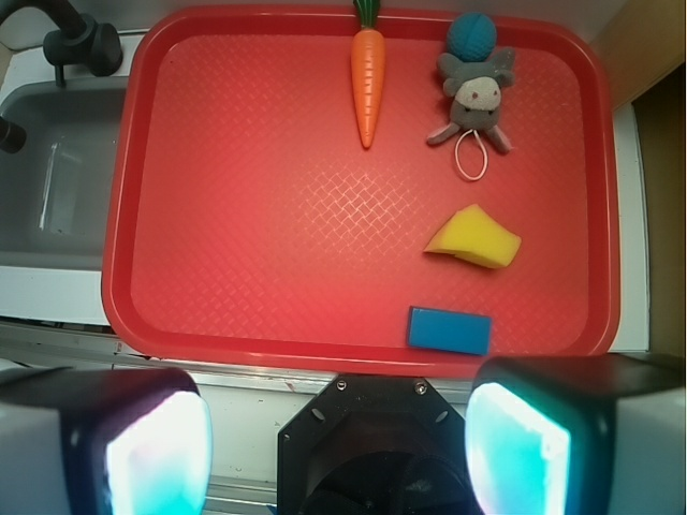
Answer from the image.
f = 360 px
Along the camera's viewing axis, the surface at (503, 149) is 11.2 inches out.
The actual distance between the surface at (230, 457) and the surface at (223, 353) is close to 3.5 inches.
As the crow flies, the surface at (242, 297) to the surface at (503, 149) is 9.7 inches.
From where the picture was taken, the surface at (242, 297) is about 11.3 inches away.
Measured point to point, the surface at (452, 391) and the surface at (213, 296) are 8.1 inches apart.
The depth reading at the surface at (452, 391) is 10.7 inches.
